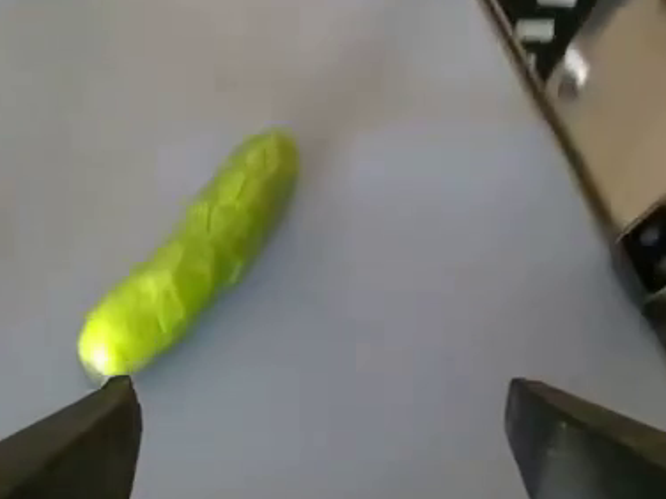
I want to add a text label beside the long green cucumber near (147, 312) on its side facing the gripper. Should it go to the left or right of the long green cucumber? Return JSON.
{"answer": "right"}

From the camera's view, which way, right or left, would the gripper need to slide to meet the long green cucumber? Return JSON.
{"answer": "left"}

